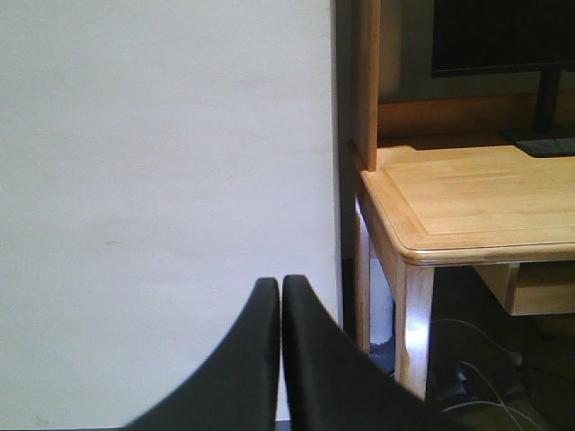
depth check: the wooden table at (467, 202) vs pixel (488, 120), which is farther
Pixel (488, 120) is further away.

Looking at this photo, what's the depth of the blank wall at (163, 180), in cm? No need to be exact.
85 centimetres, roughly.

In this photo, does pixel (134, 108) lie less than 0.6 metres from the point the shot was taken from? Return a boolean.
False

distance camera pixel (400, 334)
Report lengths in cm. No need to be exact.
Maybe 64 centimetres.

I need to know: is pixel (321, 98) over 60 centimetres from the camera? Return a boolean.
True

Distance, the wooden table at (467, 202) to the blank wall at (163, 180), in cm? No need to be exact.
~53 centimetres

